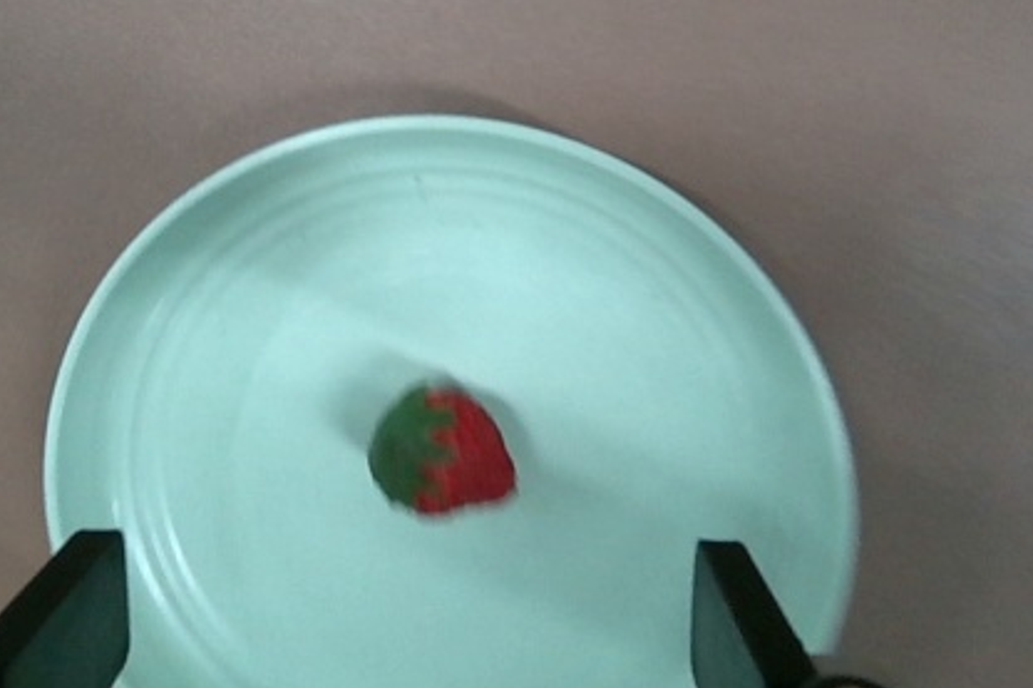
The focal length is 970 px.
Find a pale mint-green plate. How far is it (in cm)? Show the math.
Location: (346, 654)
Edge pixels: (45, 465), (850, 465)
Apparent span = 850 - 45 = 805 px
Real span: about 19.8 cm
Distance = focal length * real span / apparent span = 970 * 19.8 / 805 = 23.9 cm
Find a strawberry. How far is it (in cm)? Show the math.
Location: (440, 455)
Edge pixels: (375, 479), (495, 427)
Apparent span = sqrt((495 - 375)^2 + (479 - 427)^2) = 131 px
Real span: about 3.2 cm
Distance = focal length * real span / apparent span = 970 * 3.2 / 131 = 23.7 cm
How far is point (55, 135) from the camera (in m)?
0.25
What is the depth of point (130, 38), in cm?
24.6
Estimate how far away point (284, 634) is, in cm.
26.4
